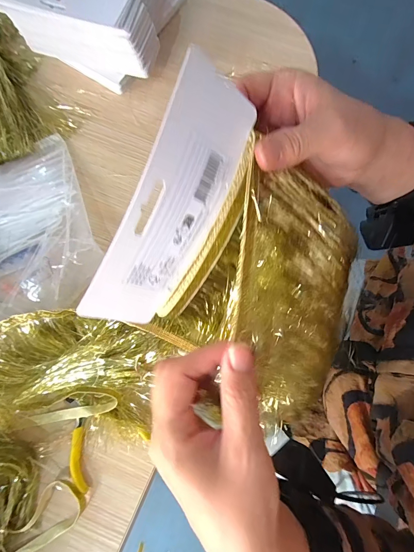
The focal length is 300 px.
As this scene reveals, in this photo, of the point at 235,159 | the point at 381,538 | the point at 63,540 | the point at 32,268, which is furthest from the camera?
the point at 32,268

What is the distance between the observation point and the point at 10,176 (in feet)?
1.391

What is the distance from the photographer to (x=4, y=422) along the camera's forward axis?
1.011 ft

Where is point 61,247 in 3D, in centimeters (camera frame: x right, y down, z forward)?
(-17.4, -3.0, 39.2)

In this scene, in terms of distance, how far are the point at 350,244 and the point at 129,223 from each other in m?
0.169

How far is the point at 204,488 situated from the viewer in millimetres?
151

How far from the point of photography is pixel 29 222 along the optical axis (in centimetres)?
40.6

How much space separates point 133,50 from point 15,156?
198 millimetres

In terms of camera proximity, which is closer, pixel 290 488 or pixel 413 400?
pixel 290 488

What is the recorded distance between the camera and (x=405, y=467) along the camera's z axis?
0.219 meters

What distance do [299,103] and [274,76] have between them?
0.024 meters

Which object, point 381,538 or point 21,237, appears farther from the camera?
point 21,237

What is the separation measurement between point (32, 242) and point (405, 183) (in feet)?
1.358

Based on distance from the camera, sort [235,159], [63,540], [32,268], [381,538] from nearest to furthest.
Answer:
[235,159]
[381,538]
[63,540]
[32,268]

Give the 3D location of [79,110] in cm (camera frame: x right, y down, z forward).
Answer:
(-16.7, -21.6, 45.4)

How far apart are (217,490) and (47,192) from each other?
0.395 m

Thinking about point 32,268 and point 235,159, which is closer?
point 235,159

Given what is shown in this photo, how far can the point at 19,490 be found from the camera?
1.005 ft

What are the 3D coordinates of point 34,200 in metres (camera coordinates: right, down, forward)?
(-0.211, -0.088, 0.413)

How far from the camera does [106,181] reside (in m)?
0.419

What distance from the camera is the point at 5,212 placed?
411 millimetres

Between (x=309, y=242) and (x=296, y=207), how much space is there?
2.7cm

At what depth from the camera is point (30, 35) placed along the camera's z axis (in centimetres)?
43.9
